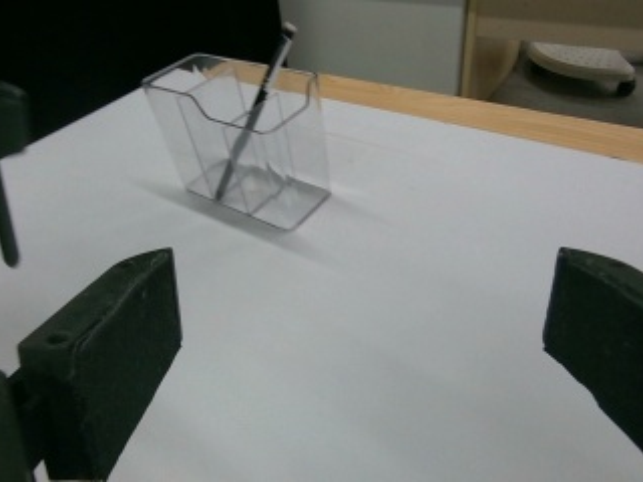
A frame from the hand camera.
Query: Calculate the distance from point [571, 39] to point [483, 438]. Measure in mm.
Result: 1368 mm
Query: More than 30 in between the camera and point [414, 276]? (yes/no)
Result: No
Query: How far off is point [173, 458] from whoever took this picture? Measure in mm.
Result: 217 mm
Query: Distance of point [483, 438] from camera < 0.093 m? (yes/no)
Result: No
